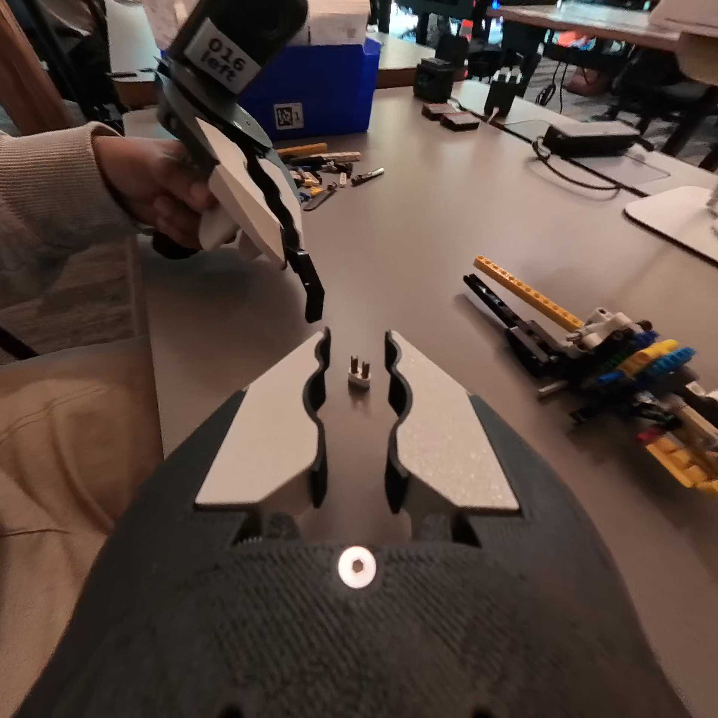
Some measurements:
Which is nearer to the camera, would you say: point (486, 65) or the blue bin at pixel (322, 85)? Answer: Looks like the blue bin at pixel (322, 85).
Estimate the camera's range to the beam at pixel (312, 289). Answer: I'd estimate 17.9 cm.
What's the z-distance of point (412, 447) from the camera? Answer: About 7.6 cm from the camera.
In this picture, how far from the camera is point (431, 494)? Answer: Close to 6.6 cm.
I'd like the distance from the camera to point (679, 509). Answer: Estimated at 16.6 cm.
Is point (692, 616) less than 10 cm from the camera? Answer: No
